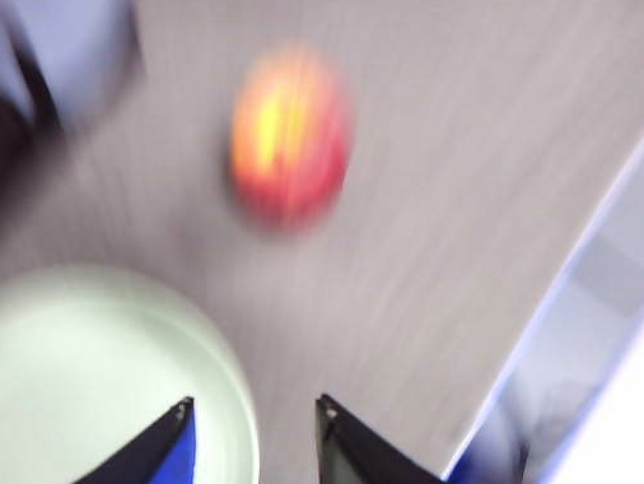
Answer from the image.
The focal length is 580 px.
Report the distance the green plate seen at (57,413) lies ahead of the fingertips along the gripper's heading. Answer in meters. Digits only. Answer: 0.175
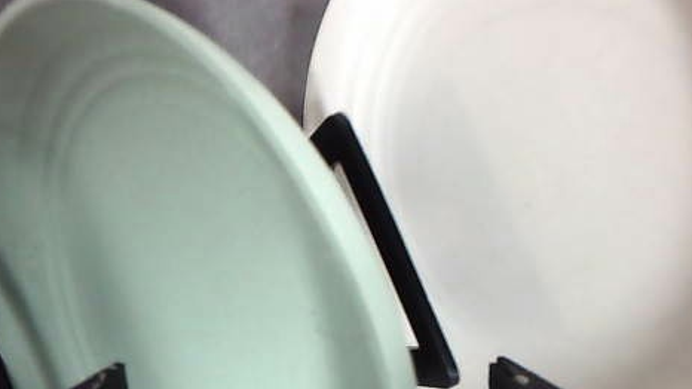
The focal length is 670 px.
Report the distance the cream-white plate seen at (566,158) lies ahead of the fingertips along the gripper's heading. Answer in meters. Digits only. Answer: 0.105
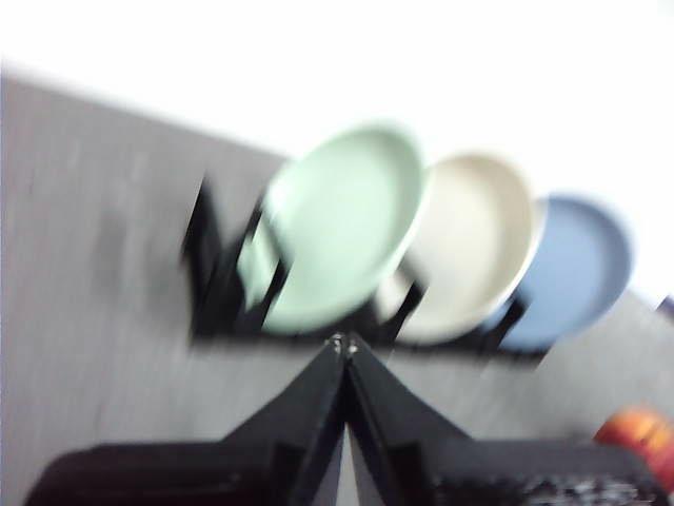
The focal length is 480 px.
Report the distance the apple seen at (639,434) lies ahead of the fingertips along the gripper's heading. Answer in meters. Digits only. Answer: 0.214
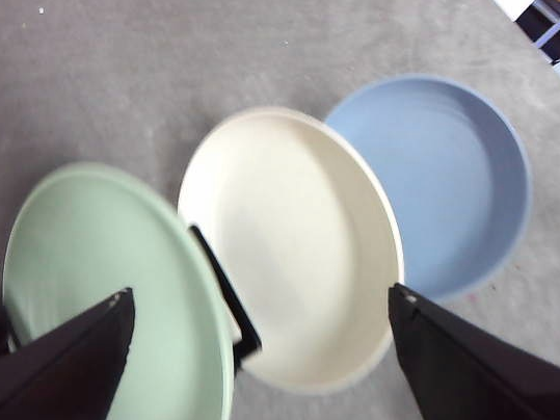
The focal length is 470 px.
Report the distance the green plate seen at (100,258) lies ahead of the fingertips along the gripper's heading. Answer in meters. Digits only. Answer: 0.151
